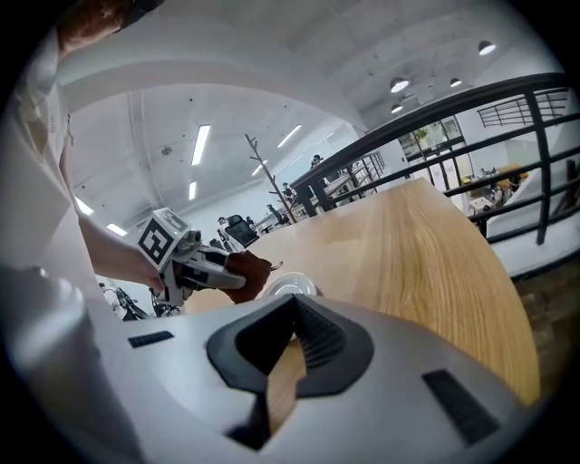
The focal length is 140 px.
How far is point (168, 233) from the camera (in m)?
0.16
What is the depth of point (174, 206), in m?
4.11
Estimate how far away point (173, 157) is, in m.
2.62
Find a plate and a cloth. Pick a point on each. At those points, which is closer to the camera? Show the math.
Plate: pixel (290, 287), depth ≈ 28.6 cm
Cloth: pixel (251, 271), depth ≈ 22.1 cm
Compare the depths: 22.1 < 28.6
Closer: cloth
